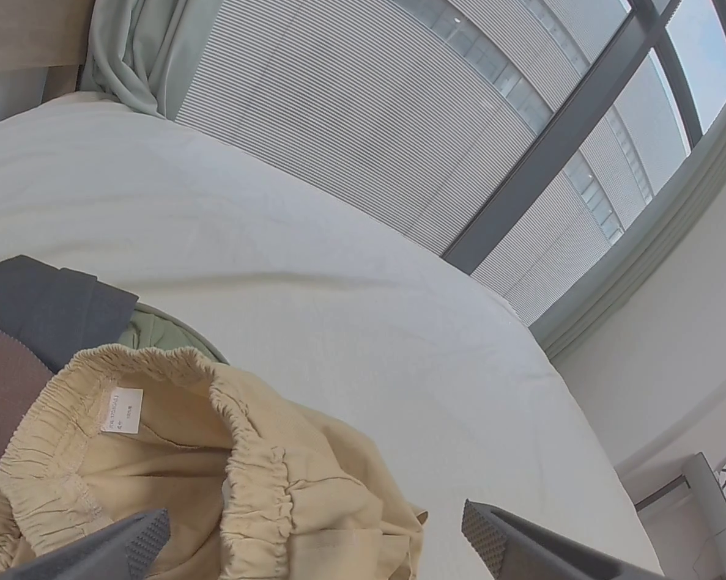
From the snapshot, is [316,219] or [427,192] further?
[427,192]

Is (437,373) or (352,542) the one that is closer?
(352,542)

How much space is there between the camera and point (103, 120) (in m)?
0.561

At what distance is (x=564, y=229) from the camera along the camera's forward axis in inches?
59.65

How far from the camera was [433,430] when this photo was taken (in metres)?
0.395

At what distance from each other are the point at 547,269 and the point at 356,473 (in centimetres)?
176.0

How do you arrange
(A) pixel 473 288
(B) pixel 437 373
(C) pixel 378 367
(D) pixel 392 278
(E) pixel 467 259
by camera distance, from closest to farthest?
(C) pixel 378 367 < (B) pixel 437 373 < (D) pixel 392 278 < (A) pixel 473 288 < (E) pixel 467 259

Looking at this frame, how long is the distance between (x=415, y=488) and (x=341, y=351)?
189 mm

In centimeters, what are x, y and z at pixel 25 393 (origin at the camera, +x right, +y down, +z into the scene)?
(-18.0, 4.7, 10.6)

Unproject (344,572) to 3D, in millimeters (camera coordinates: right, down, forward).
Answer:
(-3, 107, 91)

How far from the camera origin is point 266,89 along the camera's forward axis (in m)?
0.952

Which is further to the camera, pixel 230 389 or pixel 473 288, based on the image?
pixel 473 288

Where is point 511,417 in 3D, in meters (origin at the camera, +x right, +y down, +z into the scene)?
(0.308, 0.245, 0.590)

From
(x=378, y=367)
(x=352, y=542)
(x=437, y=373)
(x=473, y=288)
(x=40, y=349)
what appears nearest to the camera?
(x=352, y=542)

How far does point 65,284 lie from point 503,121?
1.507 m

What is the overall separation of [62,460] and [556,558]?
20.9cm

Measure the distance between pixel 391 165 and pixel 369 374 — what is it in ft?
3.382

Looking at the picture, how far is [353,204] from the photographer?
128.2 cm

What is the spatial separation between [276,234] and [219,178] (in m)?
0.217

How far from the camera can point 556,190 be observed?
4.517ft

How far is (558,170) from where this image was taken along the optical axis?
4.182 feet

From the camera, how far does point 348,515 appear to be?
0.362 feet

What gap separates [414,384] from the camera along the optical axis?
453 mm
